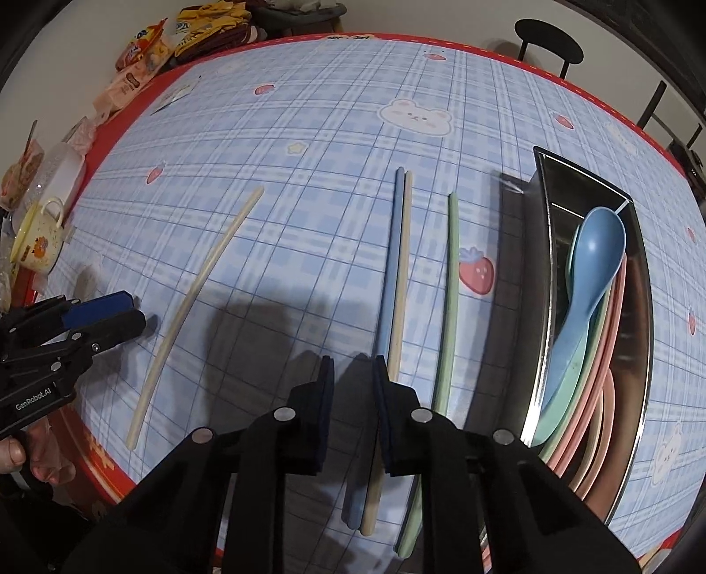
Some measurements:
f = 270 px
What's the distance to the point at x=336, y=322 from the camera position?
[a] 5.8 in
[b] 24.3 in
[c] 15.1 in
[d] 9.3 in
[a]

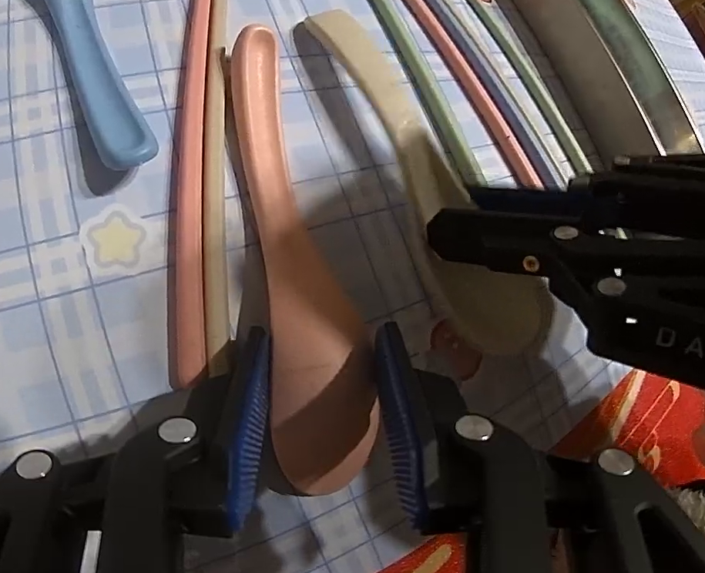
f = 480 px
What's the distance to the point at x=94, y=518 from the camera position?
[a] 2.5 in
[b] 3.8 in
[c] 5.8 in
[a]

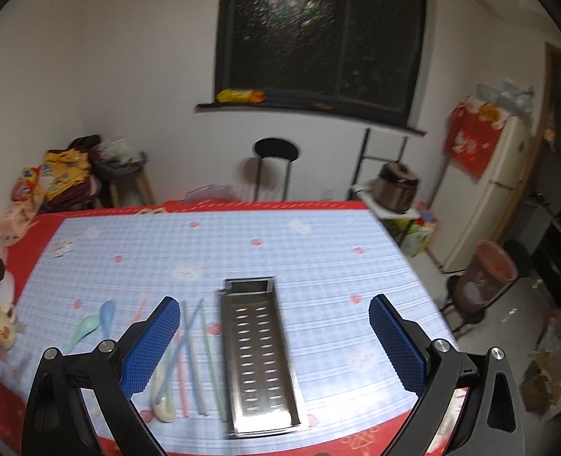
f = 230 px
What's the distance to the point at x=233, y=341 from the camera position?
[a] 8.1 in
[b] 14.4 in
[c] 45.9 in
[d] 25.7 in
[b]

